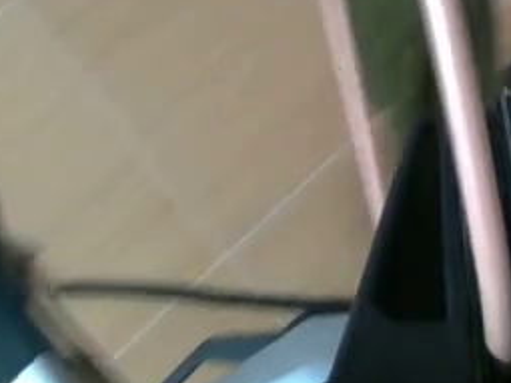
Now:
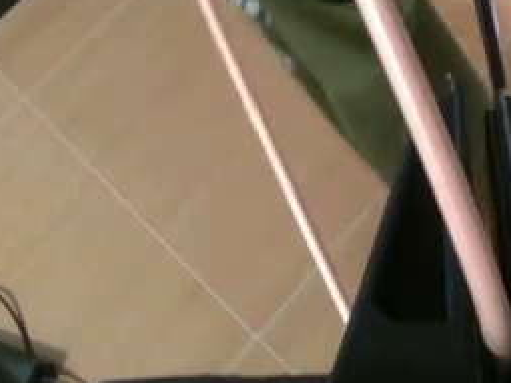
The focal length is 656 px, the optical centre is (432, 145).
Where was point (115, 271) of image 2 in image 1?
[94, 177]
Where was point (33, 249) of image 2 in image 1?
[14, 146]
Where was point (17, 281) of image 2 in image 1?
out of view
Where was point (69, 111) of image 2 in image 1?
[62, 15]
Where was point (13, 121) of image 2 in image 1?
[5, 18]
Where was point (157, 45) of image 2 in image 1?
out of view
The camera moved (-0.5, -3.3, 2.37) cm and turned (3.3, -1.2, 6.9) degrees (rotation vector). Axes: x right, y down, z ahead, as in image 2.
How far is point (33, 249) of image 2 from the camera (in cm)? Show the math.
Same point in image 1: (14, 146)
Lens distortion: small
Corrected for the turn = (14, 146) rotated by (-3.3, 1.2, -6.9) degrees = (37, 232)
Parallax in y = 232 - 249 = -17 px
Pixels from centre = 232 - 145 = 87 px
Depth = (focal length * move down - pixels from centre * move ahead) / parallax = (656 * (-3.3) - 87 * 2.37) / (-17) = (-2164.8 - 206.19) / (-17) = -2370.99 / (-17) = 139.5 cm
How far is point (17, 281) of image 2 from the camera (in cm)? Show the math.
Same point in image 1: out of view, so can't triangulate
Depth by eye ~ 134.7 cm
